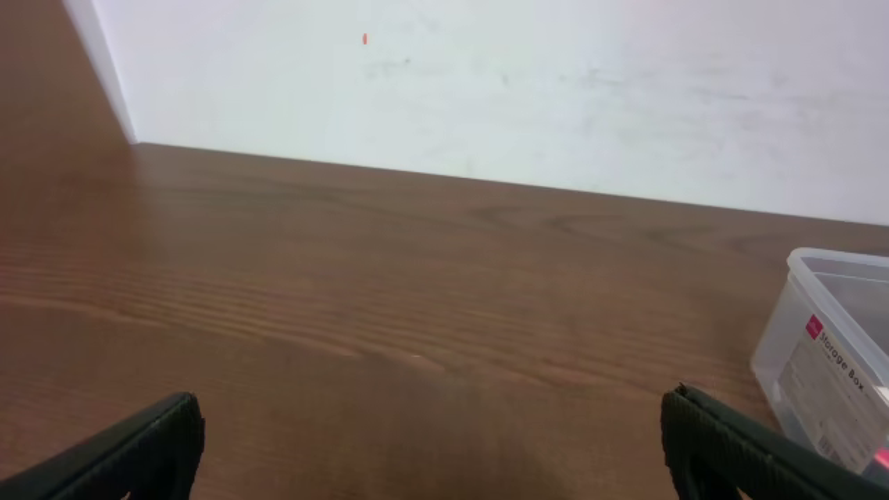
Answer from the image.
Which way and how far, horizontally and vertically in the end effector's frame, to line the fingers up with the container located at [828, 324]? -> 216 mm to the right, 75 mm down
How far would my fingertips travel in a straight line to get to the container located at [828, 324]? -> 267 mm
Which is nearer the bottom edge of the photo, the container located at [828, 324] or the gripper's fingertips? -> the gripper's fingertips
